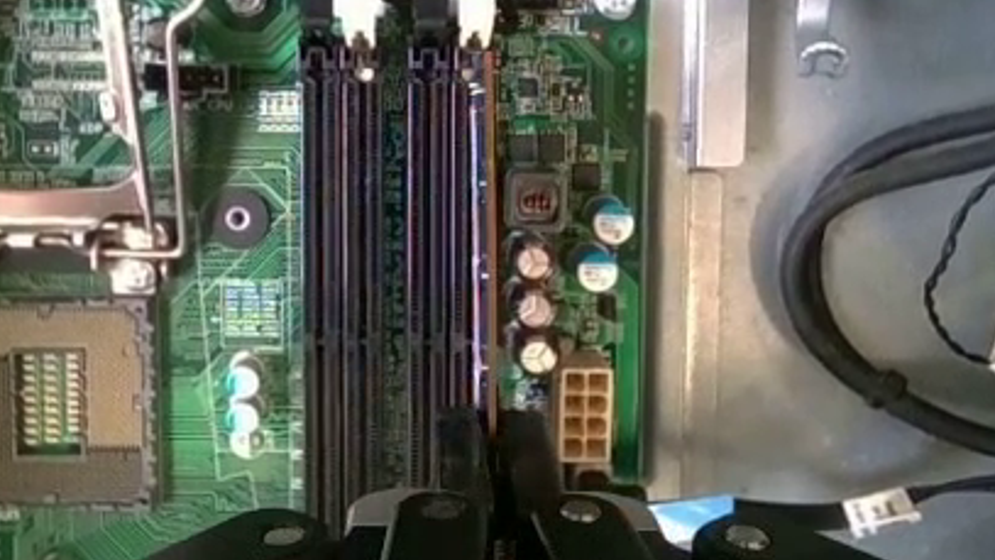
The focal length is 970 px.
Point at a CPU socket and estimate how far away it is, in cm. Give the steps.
Pixel: (45, 399)
Endpoints: (47, 304), (53, 502)
Apparent size = sqrt((53 - 47)^2 + (502 - 304)^2) = 198 px
Actual size ≈ 4.0 cm
Distance from the camera = focal length * actual size / apparent size = 970 * 4.0 / 198 = 19.6 cm
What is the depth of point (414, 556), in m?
0.101
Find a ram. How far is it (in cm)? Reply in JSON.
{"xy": [490, 253], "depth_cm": 18.4}
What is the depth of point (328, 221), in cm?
18.7
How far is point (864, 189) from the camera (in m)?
0.199
